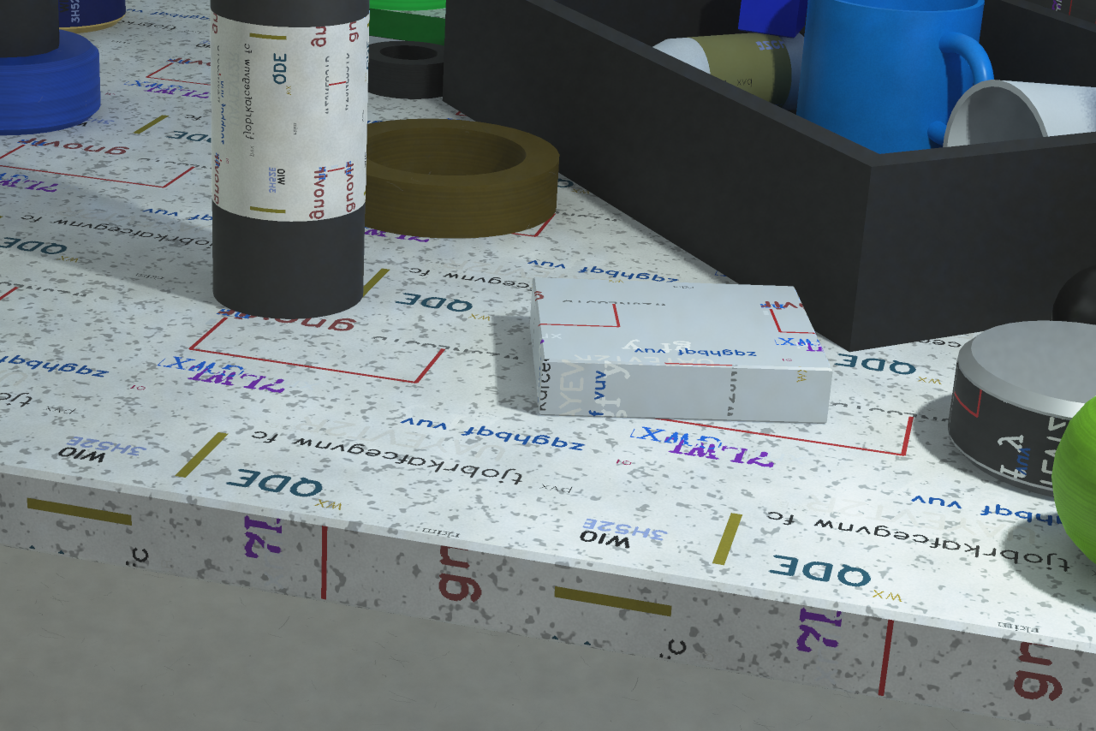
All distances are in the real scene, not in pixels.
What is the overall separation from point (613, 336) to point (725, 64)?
1.195 ft

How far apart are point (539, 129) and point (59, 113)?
23.6 centimetres

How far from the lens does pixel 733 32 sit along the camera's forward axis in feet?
3.79

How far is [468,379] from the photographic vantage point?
74.5 centimetres

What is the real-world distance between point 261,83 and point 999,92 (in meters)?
0.34

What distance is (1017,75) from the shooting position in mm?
1053

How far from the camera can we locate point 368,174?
0.89 metres

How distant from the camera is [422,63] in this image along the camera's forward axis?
1.09m

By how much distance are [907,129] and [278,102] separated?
37.5cm

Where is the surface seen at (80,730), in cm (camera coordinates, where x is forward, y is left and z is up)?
(181.6, 41.7, -32.6)

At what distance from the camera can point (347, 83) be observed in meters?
0.77

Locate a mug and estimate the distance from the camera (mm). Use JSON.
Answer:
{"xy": [890, 68], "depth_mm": 996}

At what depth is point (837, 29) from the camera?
100.3 centimetres

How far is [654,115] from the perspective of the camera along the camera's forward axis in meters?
0.90

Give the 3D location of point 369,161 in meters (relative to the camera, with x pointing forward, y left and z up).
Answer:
(0.908, 0.080, 0.091)

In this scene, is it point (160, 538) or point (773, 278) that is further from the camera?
point (773, 278)

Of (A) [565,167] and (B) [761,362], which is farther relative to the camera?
(A) [565,167]
